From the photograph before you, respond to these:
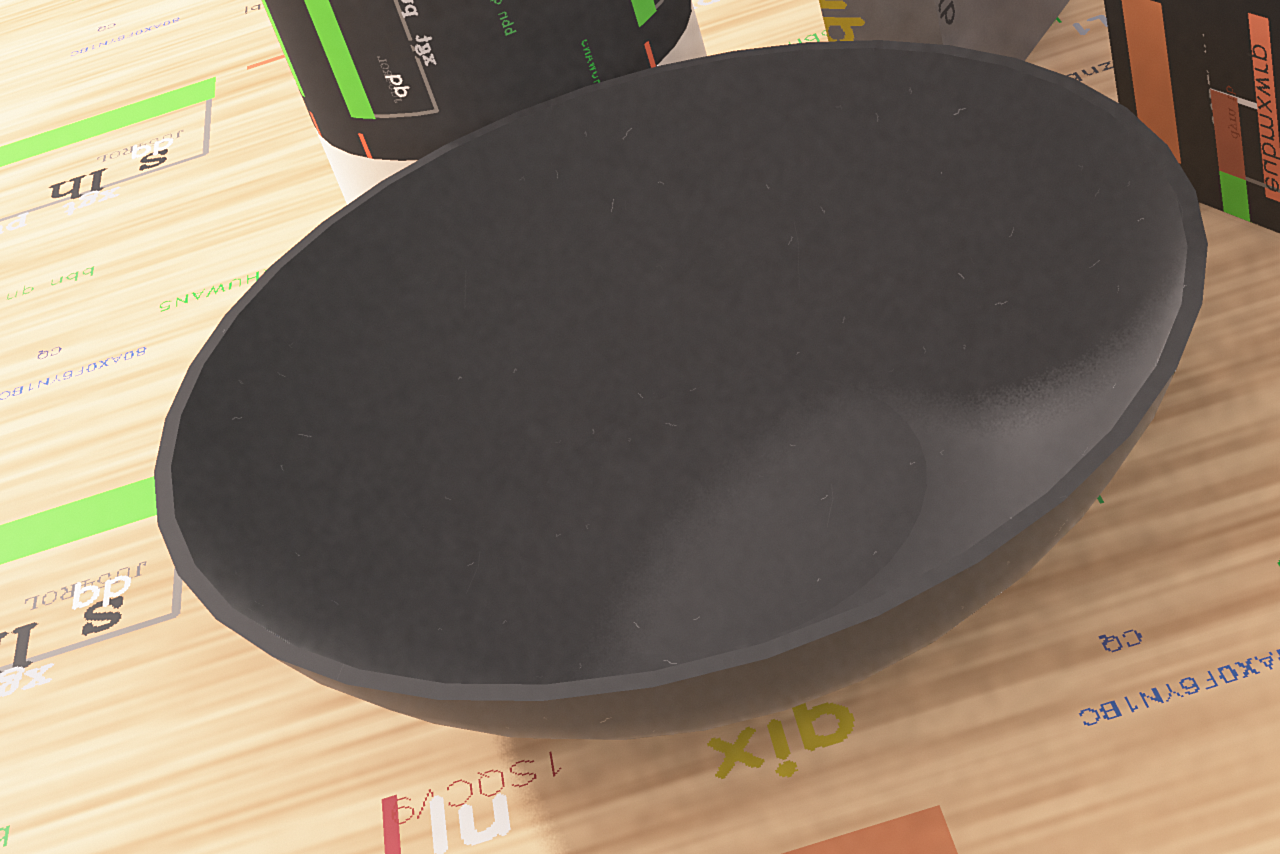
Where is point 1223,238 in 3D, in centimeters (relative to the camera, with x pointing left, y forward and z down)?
(-11.2, 38.1, -3.6)

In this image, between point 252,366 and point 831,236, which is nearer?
point 252,366

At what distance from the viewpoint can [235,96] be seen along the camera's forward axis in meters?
0.56

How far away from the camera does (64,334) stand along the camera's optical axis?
0.48m

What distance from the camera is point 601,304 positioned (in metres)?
0.40

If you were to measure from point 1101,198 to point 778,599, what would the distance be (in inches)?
3.48

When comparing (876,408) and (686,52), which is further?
(686,52)

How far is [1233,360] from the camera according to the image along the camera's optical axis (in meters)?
0.35

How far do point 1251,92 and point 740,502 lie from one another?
0.12m

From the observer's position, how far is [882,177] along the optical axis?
0.38m

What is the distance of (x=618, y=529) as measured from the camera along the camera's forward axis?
0.35 m

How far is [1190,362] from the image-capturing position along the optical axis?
0.35 metres

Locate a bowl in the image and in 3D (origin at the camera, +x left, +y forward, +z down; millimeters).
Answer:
[686, 388], at (-9, 382, -7)

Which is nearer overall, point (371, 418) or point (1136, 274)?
point (1136, 274)

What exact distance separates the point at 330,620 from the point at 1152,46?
18.9 centimetres

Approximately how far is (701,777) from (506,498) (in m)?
0.08

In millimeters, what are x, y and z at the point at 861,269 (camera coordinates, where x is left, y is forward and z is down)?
(-43, 381, -30)

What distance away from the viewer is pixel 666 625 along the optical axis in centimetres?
33.1
